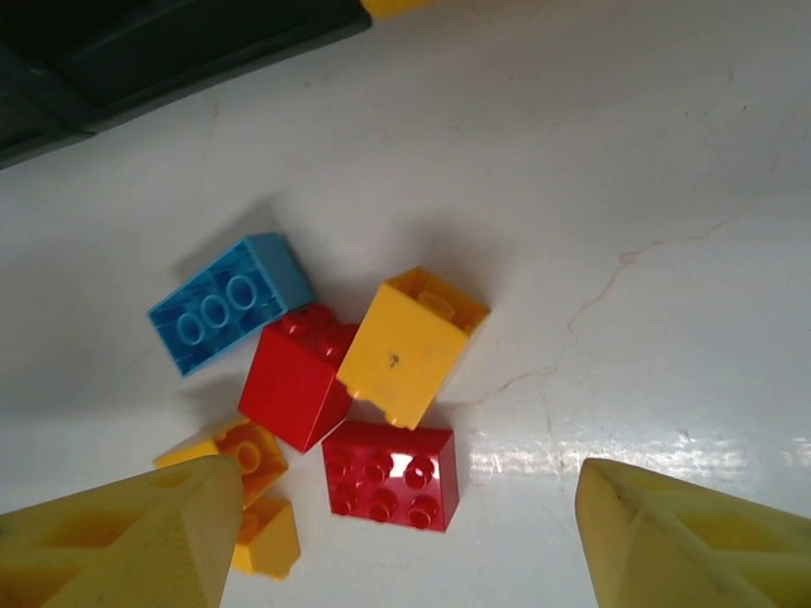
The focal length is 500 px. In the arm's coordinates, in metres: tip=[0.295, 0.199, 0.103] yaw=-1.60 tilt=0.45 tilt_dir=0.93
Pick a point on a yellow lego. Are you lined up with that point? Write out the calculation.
Yellow lego: pixel (421, 322)
Where the gripper would land: (502, 349)
Offset right in the picture ≈ -0.019 m
Offset up in the picture ≈ 0.015 m
Picture right, in the arm's axes = (cos(yaw), sin(yaw)) = (cos(-1.60), sin(-1.60)) = (-0.029, -1.000)
Picture up, in the arm's axes = (-sin(yaw), cos(yaw)) = (1.000, -0.029)
Move = offset right × picture right + offset up × picture up = -0.019 × (-0.029, -1.000) + 0.015 × (1.000, -0.029) = (0.016, 0.019) m
Target = tip + move = (0.295, 0.199) + (0.016, 0.019) = (0.311, 0.218) m
Distance to move = √(0.016² + 0.019²) = 0.025 m
Lined up (within 0.02 m)? 0.025 ≥ 0.02, so no
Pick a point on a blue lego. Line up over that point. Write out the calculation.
Blue lego: pixel (255, 284)
Where the gripper would land: (502, 349)
Offset right in the picture ≈ -0.088 m
Offset up in the picture ≈ 0.020 m
Picture right, in the arm's axes = (cos(yaw), sin(yaw)) = (cos(-1.60), sin(-1.60)) = (-0.029, -1.000)
Picture up, in the arm's axes = (-sin(yaw), cos(yaw)) = (1.000, -0.029)
Move = offset right × picture right + offset up × picture up = -0.088 × (-0.029, -1.000) + 0.020 × (1.000, -0.029) = (0.023, 0.087) m
Target = tip + move = (0.295, 0.199) + (0.023, 0.087) = (0.318, 0.286) m
Distance to move = √(0.023² + 0.087²) = 0.090 m
Lined up to begin with (within 0.02 m)? 0.090 ≥ 0.02, so no
